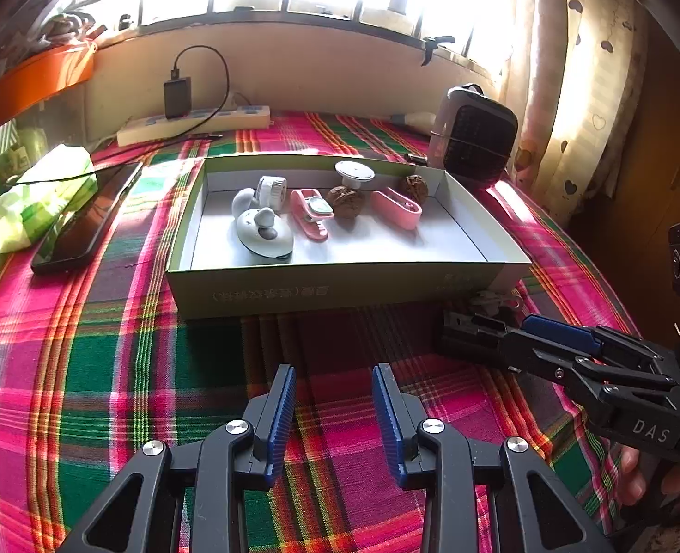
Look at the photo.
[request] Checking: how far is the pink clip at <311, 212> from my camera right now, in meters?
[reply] The depth is 0.196 meters.
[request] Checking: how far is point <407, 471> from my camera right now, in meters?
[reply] The depth is 0.061 meters.
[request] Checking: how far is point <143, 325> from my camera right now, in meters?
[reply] The depth is 0.132 meters.
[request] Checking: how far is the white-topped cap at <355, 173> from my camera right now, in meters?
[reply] The depth is 0.227 meters.
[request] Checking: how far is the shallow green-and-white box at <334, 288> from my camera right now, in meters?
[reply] The depth is 0.147 meters.
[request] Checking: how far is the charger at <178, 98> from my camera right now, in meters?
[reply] The depth is 0.322 meters.
